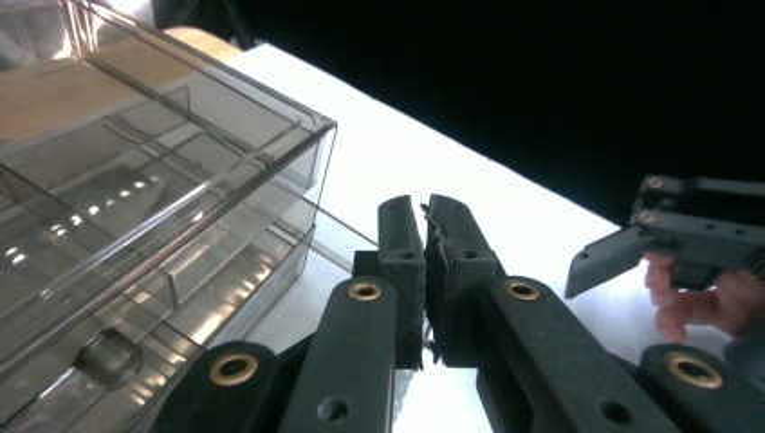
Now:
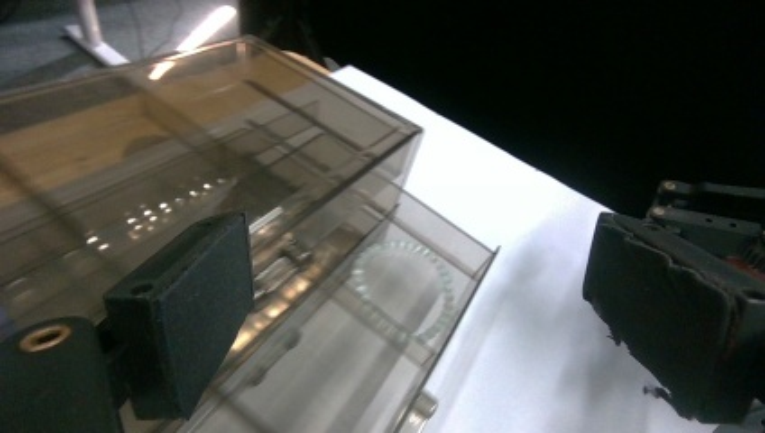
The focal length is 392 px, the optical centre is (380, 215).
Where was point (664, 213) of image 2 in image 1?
[653, 220]
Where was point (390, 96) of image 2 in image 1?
[316, 80]
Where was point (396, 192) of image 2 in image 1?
[310, 209]
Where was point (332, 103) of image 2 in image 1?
[209, 89]
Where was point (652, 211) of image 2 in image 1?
[637, 218]
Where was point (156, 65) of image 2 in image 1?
out of view
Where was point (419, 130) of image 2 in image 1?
[331, 125]
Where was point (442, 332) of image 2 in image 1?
hidden
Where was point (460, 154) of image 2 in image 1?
[401, 147]
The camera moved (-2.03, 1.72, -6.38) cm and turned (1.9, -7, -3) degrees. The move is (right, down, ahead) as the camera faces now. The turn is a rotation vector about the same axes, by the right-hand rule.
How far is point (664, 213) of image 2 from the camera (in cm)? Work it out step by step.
Match in image 1: (653, 220)
Lens distortion: small
Without the rotation = (653, 220) rotated by (-1.9, 7, 3) degrees = (731, 251)
Disparity in x = 731 - 664 = 67 px
Pixels from centre = 731 - 380 = 351 px
Depth = (focal length * move right - pixels from centre * move ahead) / disparity = (392 * (-2.03) - 351 * (-6.38)) / 67 = (-795.76 - (-2239.38)) / 67 = 1443.62 / 67 = 21.5 cm
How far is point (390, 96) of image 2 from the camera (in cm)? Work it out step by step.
Match in image 1: (316, 80)
Lens distortion: small
Without the rotation = (316, 80) rotated by (-1.9, 7, 3) degrees = (371, 94)
Disparity in x = 371 - 390 = -19 px
Pixels from centre = 371 - 380 = -9 px
Depth = (focal length * move right - pixels from centre * move ahead) / disparity = (392 * (-2.03) - (-9) * (-6.38)) / (-19) = (-795.76 - 57.42) / (-19) = -853.18 / (-19) = 44.9 cm
